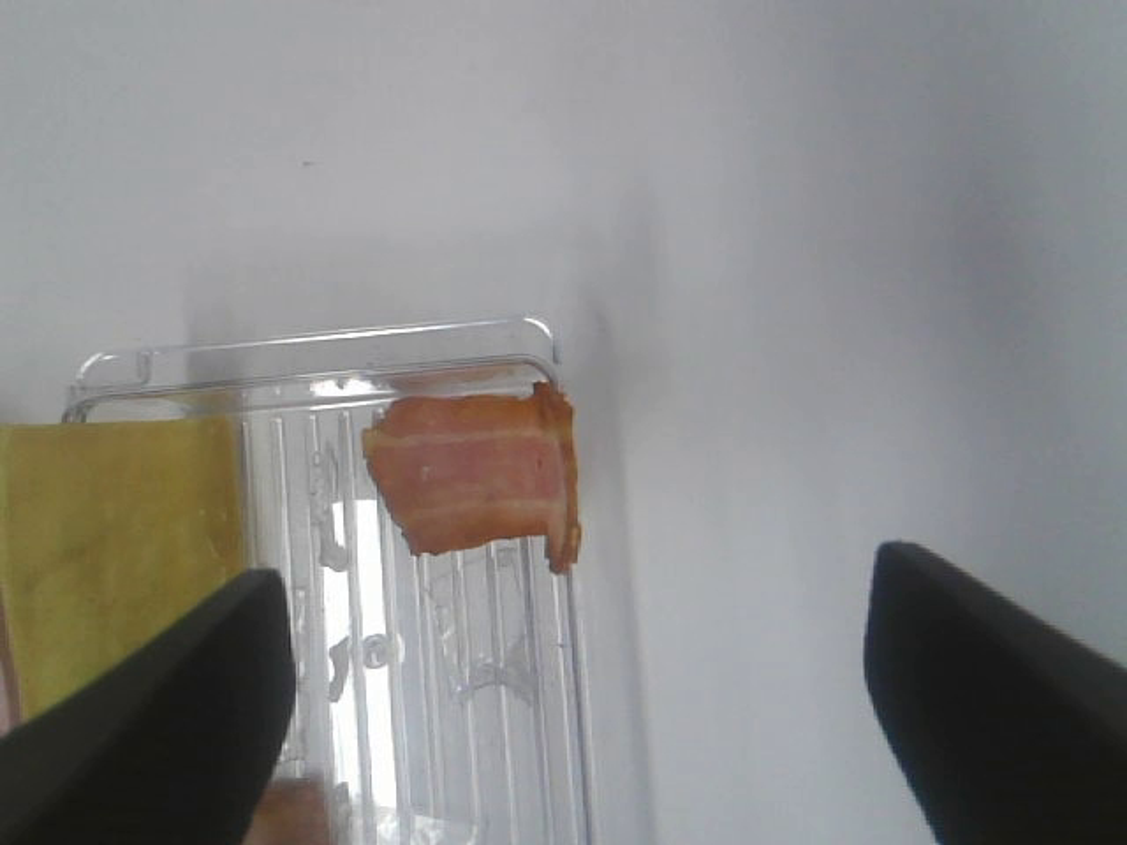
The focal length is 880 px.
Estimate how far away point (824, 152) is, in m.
0.27
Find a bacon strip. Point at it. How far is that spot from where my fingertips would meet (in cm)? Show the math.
Where the fingertips would meet: pixel (566, 619), depth ≈ 12.0 cm
Bacon strip: pixel (471, 470), depth ≈ 26.5 cm
Forward = object depth - fingertip depth = 26.5 - 12.0 = 14.5 cm
Right of the fingertips ≈ -2.8 cm
Down from the fingertips ≈ -0.7 cm
Distance = √(forward² + right² + down²) = √(14.5² + (-2.8)² + (-0.7)²) = 14.8 cm
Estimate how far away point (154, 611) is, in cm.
24.5
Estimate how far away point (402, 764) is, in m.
0.27
